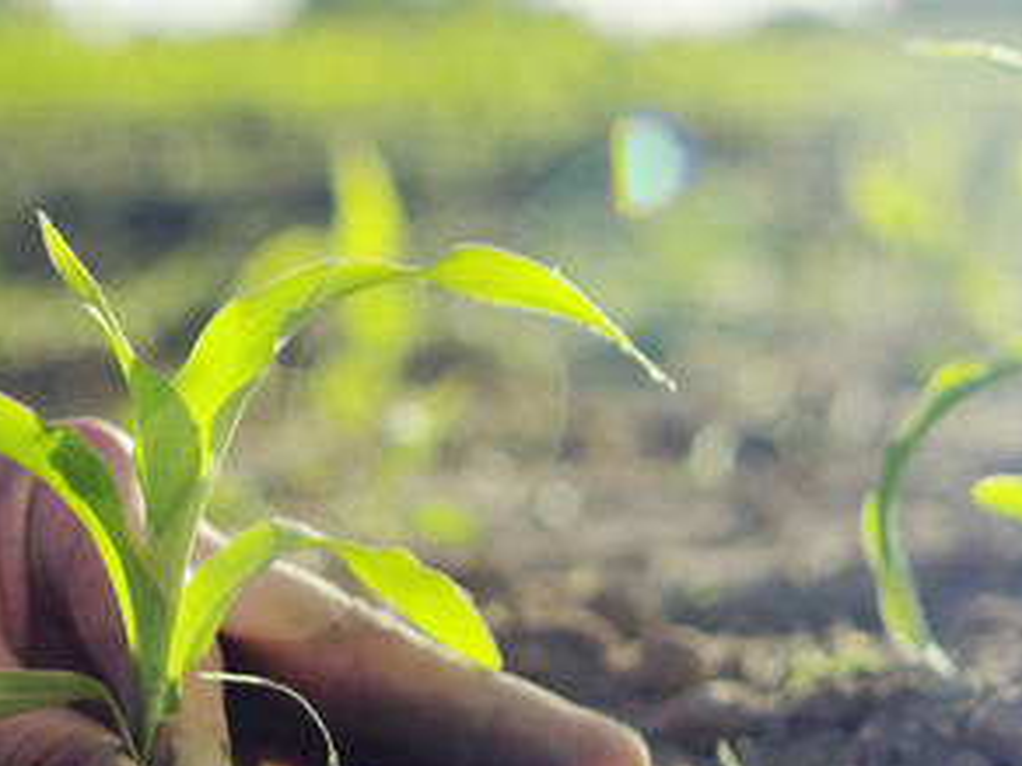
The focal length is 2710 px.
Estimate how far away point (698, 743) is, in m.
0.619
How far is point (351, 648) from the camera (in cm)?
54.5
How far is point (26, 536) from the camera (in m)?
0.542
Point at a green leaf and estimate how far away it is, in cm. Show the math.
Pixel: (344, 278)
Opposite edges: (176, 376), (572, 285)
Span in the image = √((572 - 176)² + (376 - 285)²) = 406 px
Physical span ≈ 7.2 cm
Depth = focal length × physical span / span in the image = 2710 × 7.2 / 406 = 48.1 cm
